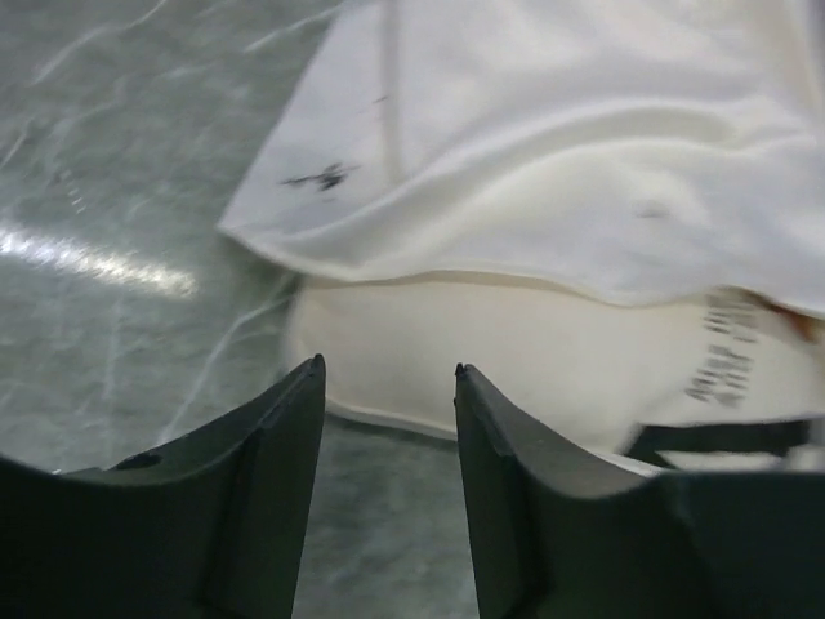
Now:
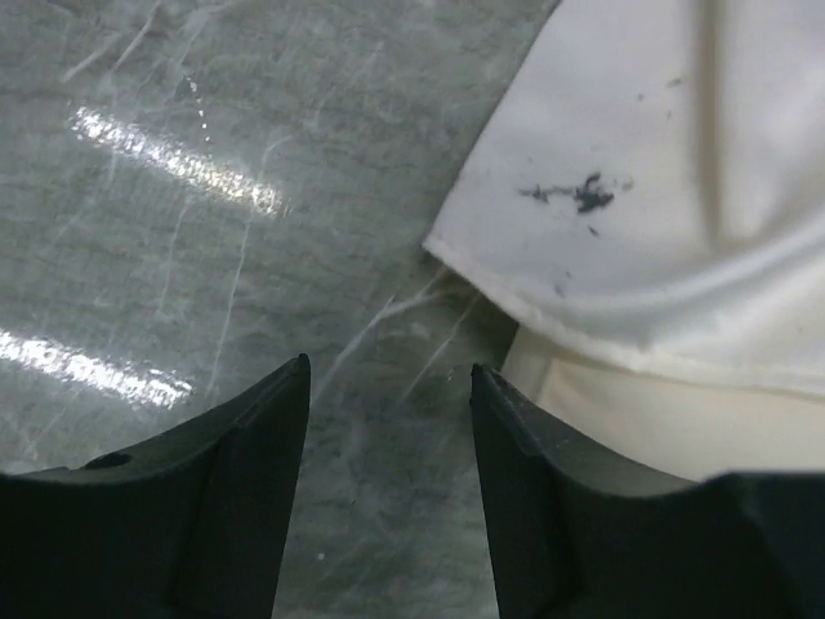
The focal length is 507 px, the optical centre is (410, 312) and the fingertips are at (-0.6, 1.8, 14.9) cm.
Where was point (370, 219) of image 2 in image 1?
[218, 253]
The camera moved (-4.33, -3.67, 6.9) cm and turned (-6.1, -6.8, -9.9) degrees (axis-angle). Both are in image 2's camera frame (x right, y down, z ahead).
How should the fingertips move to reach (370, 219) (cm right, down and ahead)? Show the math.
Same point in image 1: (218, 253)
Lens distortion: small
With the camera's turn undone = (218, 253) rotated by (6.1, 6.8, 9.9) degrees = (298, 174)
Disparity in x = 298 - 370 = -72 px
Pixels from centre = 298 - 410 = -112 px
Depth = (focal length * move right - pixels from centre * move ahead) / disparity = (507 * (-4.33) - (-112) * 6.9) / (-72) = (-2195.31 - (-772.8)) / (-72) = -1422.51 / (-72) = 19.8 cm
Right of the camera = (x - centre x) * depth / focal length = (370 - 410) * 19.8 / 507 = -1.6 cm
Down from the camera = (y - centre y) * depth / focal length = (219 - 312) * 19.8 / 507 = -3.6 cm
Offset = (right, down, depth) - fingertips = (-1.6, -3.6, 19.8) - (-0.6, 1.8, 14.9) = (-1.0, -5.4, 4.9) cm
Between the fingers? no
